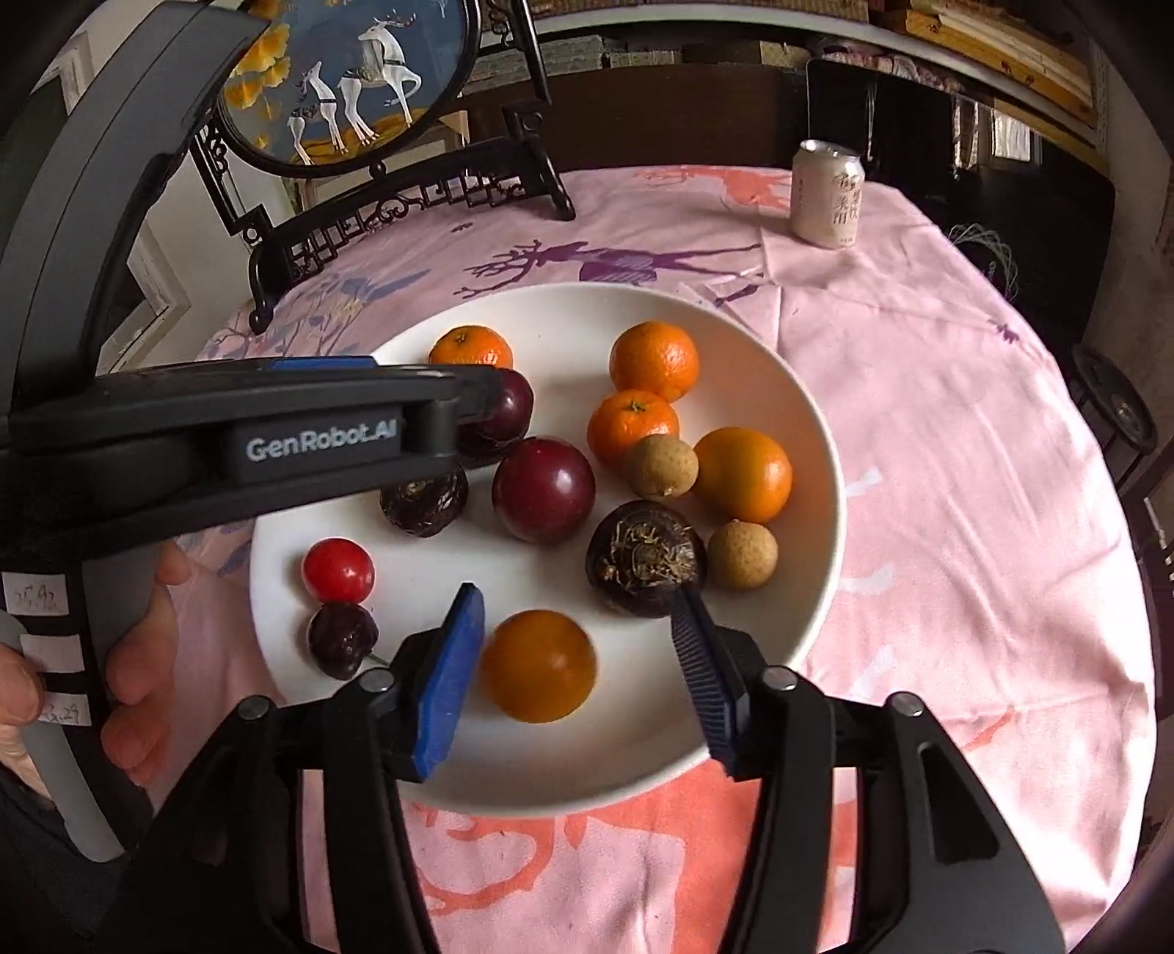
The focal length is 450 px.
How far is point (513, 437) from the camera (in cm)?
20.0
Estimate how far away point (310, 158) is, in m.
0.33
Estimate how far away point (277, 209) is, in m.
1.02
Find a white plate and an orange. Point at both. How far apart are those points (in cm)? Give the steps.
White plate: at (633, 733), depth ≈ 12.1 cm
Orange: at (654, 356), depth ≈ 18.6 cm
Difference in the image plane ≈ 13.0 cm
Depth difference = 18.6 − 12.1 = 6.5 cm
Distance = √(difference in the image plane² + depth difference²) = √(13.0² + 6.5²) = 14.5 cm
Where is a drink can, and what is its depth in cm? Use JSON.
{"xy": [825, 170], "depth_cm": 25.8}
